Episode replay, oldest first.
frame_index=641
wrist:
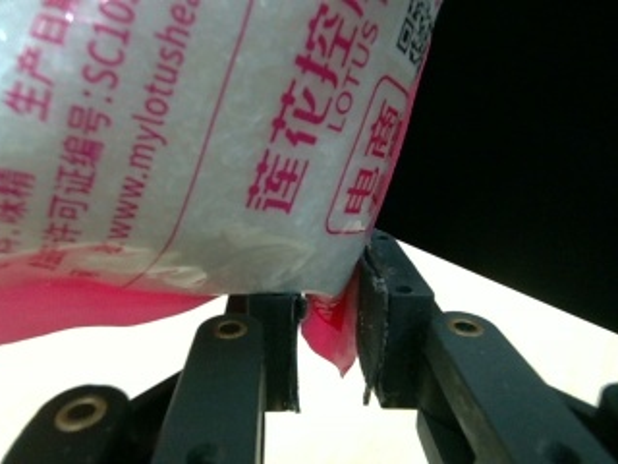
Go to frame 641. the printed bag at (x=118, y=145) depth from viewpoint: 5.5cm
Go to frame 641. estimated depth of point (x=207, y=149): 6.0cm
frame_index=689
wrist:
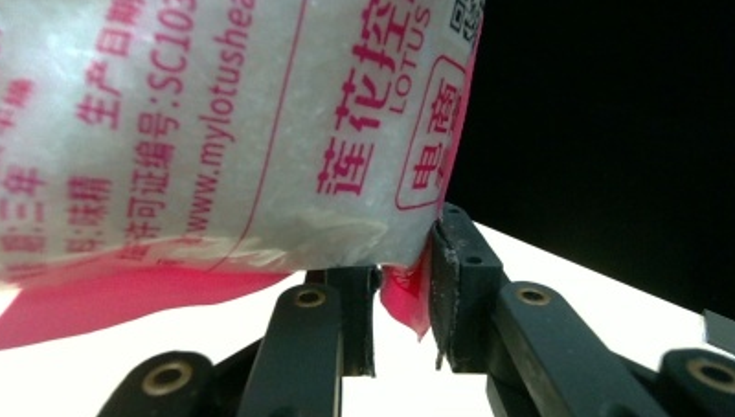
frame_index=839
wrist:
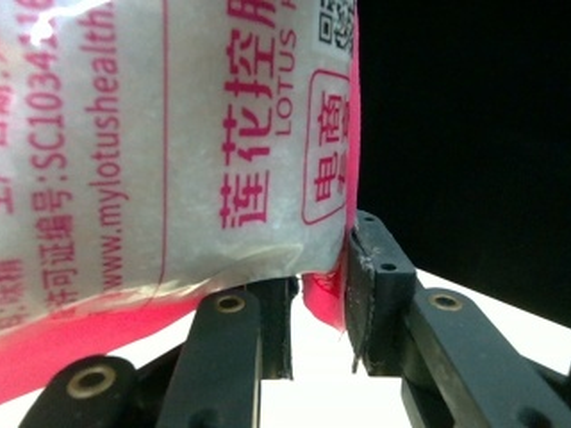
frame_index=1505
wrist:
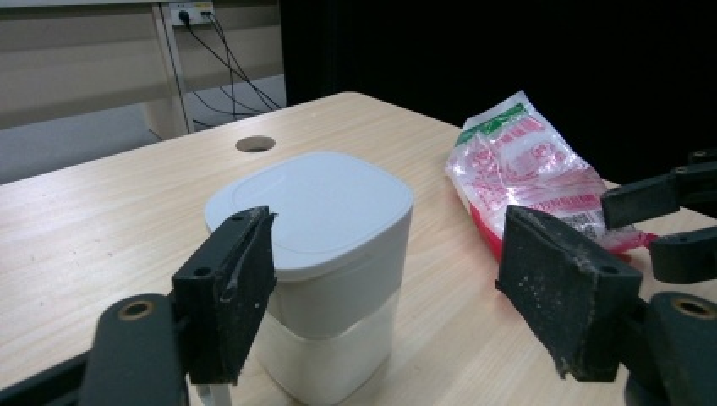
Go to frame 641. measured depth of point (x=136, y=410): 6.0cm
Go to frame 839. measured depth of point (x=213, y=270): 7.5cm
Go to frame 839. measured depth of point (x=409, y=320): 7.2cm
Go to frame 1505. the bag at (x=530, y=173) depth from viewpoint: 34.0cm
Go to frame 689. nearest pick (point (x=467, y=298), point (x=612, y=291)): Point (x=467, y=298)
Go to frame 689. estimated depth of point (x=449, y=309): 8.0cm
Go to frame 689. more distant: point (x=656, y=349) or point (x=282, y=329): Point (x=656, y=349)
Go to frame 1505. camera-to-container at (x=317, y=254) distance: 13.7cm
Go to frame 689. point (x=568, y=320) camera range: 6.6cm
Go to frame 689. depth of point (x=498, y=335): 7.6cm
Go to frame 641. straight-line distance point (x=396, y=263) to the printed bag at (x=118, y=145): 5.8cm
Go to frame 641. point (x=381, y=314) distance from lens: 7.8cm
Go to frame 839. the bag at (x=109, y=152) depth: 5.6cm
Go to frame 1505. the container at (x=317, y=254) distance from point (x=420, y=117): 47.2cm
